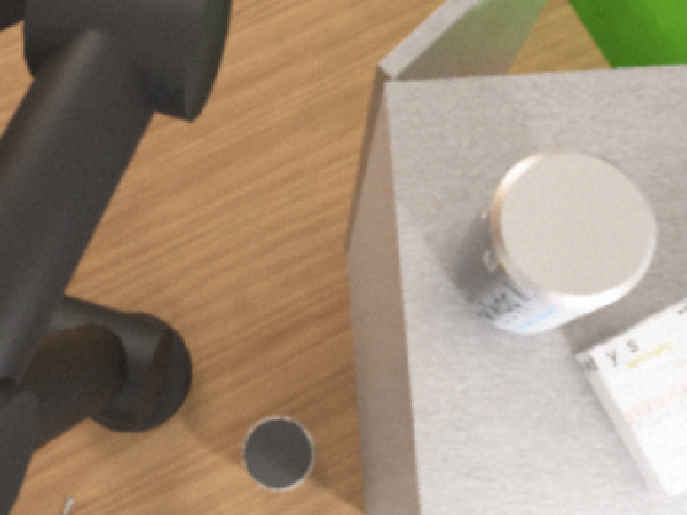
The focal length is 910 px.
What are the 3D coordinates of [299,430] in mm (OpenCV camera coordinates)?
(-45, 171, 912)

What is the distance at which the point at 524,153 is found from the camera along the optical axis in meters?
0.537

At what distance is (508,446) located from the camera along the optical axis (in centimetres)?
50.5

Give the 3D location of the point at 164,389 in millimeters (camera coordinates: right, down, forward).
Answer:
(-201, 148, 1016)

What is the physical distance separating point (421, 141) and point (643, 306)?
15.4 centimetres

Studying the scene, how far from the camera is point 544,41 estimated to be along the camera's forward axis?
1.149 m

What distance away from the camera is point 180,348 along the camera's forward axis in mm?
1025

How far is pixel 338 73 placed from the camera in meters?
1.132

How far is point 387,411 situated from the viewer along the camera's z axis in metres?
0.661

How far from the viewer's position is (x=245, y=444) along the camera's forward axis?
0.909 metres

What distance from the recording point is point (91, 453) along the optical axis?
1.034 meters
